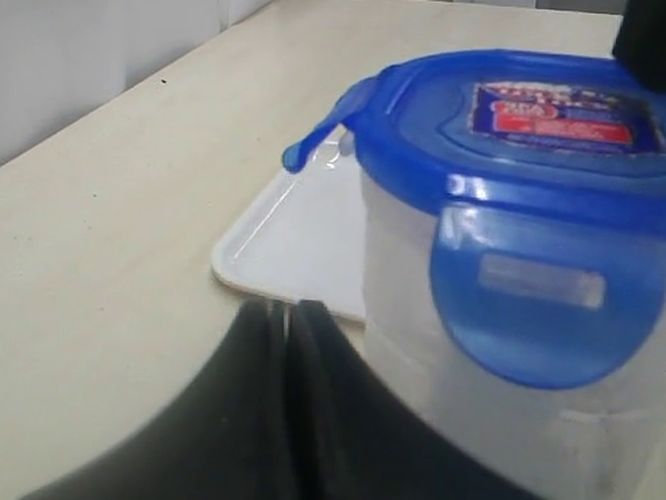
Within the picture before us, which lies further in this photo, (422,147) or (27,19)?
(27,19)

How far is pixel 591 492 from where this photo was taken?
0.521 ft

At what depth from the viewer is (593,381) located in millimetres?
104

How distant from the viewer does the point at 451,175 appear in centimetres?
11.5

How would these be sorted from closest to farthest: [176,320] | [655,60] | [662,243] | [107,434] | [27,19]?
[662,243] < [655,60] < [107,434] < [176,320] < [27,19]

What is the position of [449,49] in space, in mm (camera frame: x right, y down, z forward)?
(131, -227, 750)

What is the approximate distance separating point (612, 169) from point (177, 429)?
0.285 ft

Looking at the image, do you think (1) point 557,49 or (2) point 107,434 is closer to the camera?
(2) point 107,434

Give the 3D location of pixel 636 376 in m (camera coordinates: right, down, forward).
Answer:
(0.059, 0.024, 0.136)

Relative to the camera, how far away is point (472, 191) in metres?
0.113

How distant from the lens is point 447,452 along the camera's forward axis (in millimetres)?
72

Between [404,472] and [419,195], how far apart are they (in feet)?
0.197

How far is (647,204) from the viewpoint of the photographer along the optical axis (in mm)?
109

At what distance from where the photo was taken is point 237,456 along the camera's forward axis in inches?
2.67

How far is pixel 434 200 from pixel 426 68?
0.060 meters

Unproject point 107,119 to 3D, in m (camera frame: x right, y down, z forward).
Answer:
(-0.197, -0.114, 0.566)

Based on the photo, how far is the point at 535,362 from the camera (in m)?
0.105

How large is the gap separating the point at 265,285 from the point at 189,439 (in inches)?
11.79

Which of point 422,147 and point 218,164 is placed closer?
point 422,147

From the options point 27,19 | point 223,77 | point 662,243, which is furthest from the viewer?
point 223,77

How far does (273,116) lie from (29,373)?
1.084 feet

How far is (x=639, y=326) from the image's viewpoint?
0.102m

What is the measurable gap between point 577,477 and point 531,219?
7.4 centimetres
